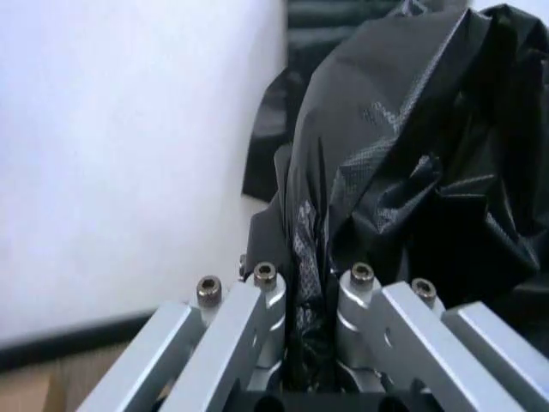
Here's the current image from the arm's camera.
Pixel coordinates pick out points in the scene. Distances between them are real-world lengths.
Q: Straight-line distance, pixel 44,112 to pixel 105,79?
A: 0.073 metres
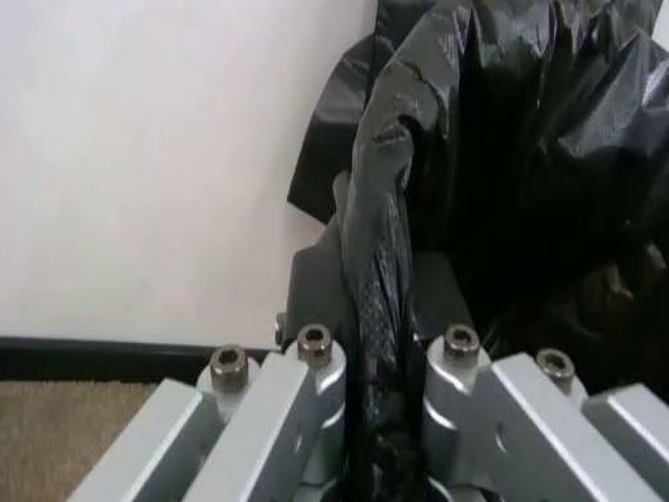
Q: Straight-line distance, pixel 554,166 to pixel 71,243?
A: 0.430 metres
